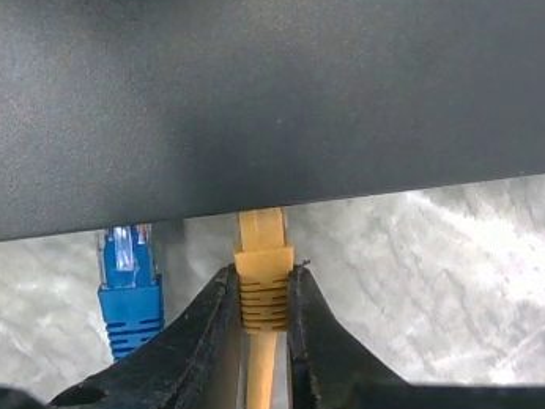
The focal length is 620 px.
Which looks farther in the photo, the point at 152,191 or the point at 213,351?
the point at 152,191

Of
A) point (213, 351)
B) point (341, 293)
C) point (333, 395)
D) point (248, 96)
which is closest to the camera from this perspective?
point (333, 395)

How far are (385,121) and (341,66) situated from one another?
0.046 feet

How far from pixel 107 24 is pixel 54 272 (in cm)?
6.4

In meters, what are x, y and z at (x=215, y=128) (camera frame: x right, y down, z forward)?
(-0.011, -0.015, 0.119)

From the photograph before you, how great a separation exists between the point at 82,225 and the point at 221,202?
2.7cm

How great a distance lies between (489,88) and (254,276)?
0.207 ft

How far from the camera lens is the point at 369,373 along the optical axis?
0.083 meters

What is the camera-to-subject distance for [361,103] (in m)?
0.121

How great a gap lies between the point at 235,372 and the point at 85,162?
0.052 metres

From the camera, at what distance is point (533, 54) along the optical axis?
122 millimetres

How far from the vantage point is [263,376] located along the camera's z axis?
155 millimetres

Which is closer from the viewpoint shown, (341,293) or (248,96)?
(248,96)

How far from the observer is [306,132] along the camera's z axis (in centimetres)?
12.1

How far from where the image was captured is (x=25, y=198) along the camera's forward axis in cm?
11.8

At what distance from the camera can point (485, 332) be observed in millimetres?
166

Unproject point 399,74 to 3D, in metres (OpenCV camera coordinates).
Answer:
(0.025, -0.025, 0.121)

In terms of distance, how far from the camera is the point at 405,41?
119 mm

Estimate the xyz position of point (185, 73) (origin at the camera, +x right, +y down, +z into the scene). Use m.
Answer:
(-0.016, -0.024, 0.116)

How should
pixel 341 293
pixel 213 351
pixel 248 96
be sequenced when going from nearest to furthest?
1. pixel 213 351
2. pixel 248 96
3. pixel 341 293

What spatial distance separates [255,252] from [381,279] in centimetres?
4.0

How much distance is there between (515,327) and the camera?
0.167 m
